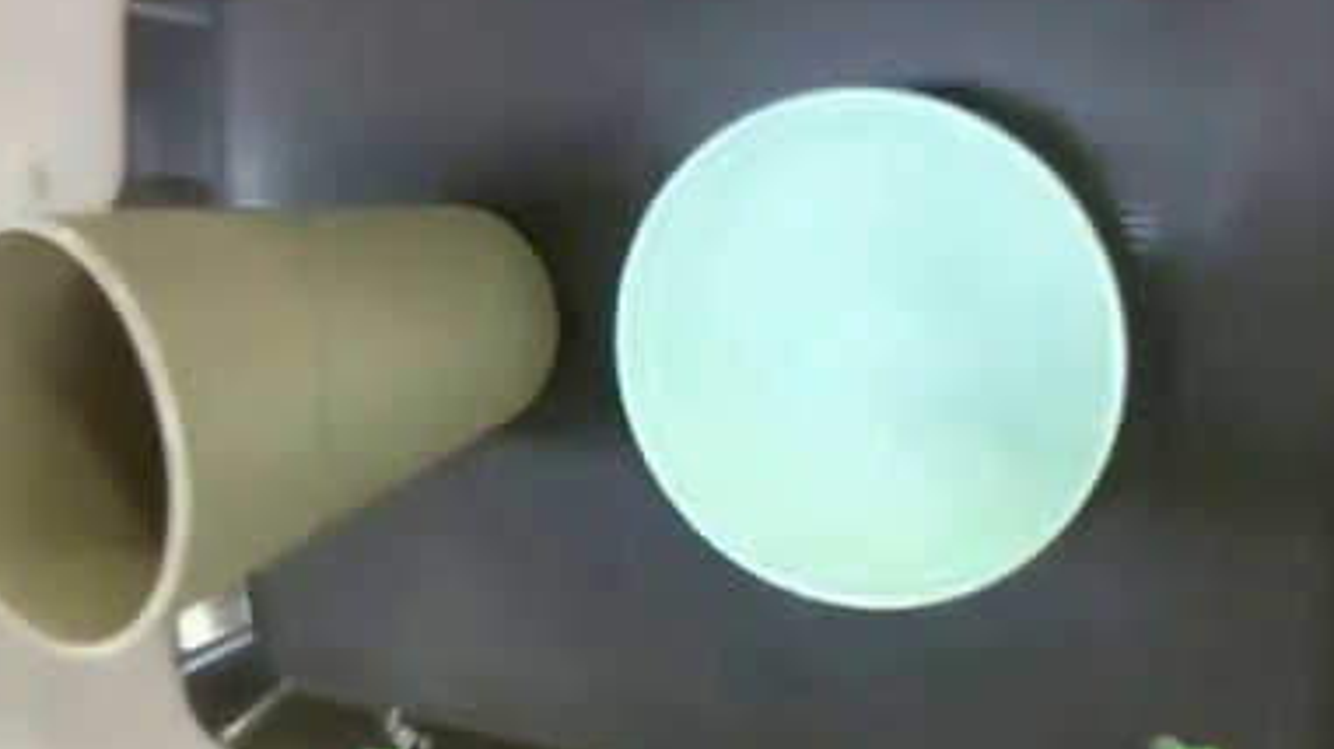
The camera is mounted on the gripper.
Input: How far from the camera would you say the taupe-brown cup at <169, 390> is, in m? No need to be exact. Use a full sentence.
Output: The camera is separated from the taupe-brown cup at <169, 390> by 0.20 metres.
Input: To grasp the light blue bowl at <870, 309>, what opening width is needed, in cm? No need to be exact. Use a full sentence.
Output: From the image, the width of the light blue bowl at <870, 309> is estimated at 11 centimetres.
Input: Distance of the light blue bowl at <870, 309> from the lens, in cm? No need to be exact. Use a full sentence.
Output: The estimated depth of the light blue bowl at <870, 309> from the camera is 31 centimetres.
